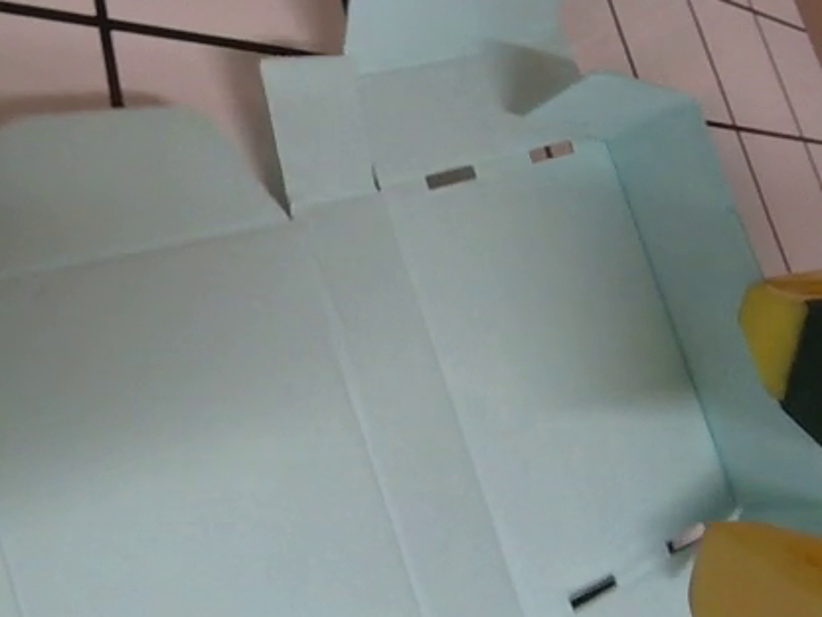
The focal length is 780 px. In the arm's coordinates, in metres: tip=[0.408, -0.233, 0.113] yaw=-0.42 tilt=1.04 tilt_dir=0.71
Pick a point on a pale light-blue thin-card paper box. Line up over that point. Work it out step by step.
Pale light-blue thin-card paper box: at (261, 471)
Going straight down, the gripper lands at: (39, 589)
Offset right in the image ≈ 0.055 m
Offset up in the image ≈ 0.031 m
Image right, in the arm's axes = (cos(yaw), sin(yaw)) = (cos(-0.42), sin(-0.42)) = (0.913, -0.408)
Image up, in the arm's axes = (-sin(yaw), cos(yaw)) = (0.408, 0.913)
Move = offset right × image right + offset up × image up = 0.055 × (0.913, -0.408) + 0.031 × (0.408, 0.913) = (0.063, 0.006) m
Goal = tip + move = (0.408, -0.233) + (0.063, 0.006) = (0.471, -0.227) m
Distance to move = √(0.063² + 0.006²) = 0.063 m
Lined up before moving (within 0.02 m)? 0.063 ≥ 0.02, so no
